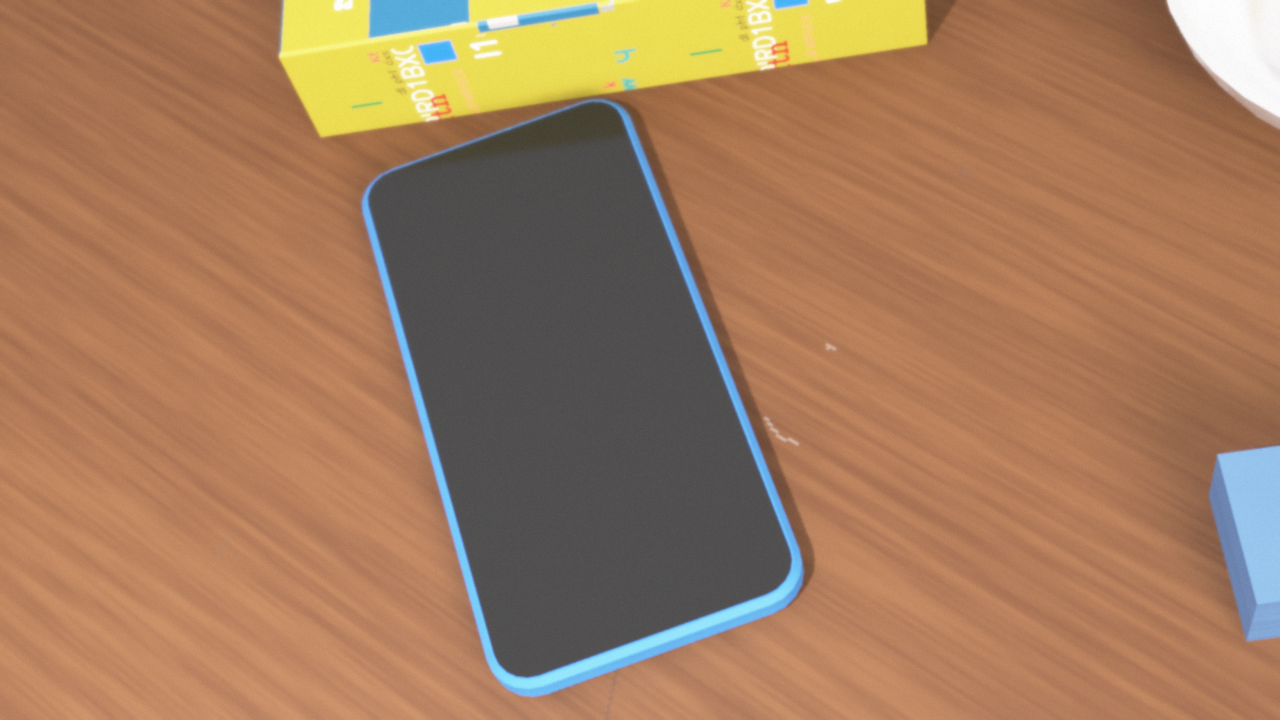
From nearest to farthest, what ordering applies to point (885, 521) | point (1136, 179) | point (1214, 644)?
1. point (1214, 644)
2. point (885, 521)
3. point (1136, 179)

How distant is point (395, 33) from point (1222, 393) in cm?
22.5

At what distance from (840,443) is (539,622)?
0.273 ft

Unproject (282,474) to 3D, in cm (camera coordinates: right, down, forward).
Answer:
(-8.9, 2.9, 46.3)

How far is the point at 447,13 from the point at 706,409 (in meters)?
0.128

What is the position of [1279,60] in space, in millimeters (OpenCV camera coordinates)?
(162, -76, 470)

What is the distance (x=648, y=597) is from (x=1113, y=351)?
0.412 ft

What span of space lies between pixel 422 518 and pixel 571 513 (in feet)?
0.131

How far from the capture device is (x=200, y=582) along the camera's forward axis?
0.452 m

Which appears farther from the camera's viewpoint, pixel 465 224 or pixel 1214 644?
pixel 465 224

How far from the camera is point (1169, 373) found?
43.6 centimetres

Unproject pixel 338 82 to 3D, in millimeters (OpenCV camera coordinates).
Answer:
(-81, -74, 496)

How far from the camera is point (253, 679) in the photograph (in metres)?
0.436

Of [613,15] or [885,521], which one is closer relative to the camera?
[885,521]

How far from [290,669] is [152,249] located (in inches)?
5.31

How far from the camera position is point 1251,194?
0.456 m

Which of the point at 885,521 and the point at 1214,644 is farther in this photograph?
the point at 885,521

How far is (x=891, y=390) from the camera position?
44.6cm

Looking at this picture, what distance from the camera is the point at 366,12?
19.20 inches

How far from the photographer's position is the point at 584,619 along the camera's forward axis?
42.0 cm

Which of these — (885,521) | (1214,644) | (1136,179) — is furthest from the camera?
(1136,179)

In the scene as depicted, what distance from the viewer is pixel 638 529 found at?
1.409ft

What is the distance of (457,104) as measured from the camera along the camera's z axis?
50.7 cm
